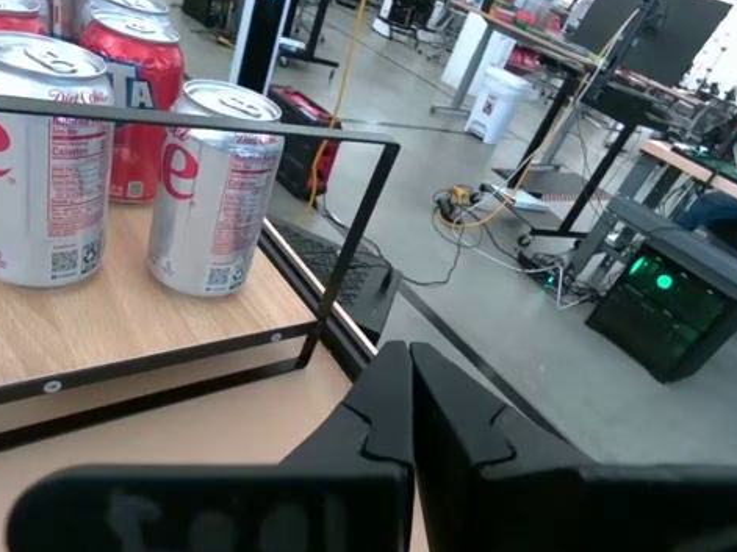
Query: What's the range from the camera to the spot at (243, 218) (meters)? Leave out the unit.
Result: 0.30
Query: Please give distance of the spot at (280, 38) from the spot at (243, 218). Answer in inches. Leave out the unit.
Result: 81
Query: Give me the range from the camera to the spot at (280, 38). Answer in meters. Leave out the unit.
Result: 2.10
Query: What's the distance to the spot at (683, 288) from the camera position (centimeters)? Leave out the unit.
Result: 236
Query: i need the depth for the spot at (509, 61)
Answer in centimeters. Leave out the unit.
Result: 501
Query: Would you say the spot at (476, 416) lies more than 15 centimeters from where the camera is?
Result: no
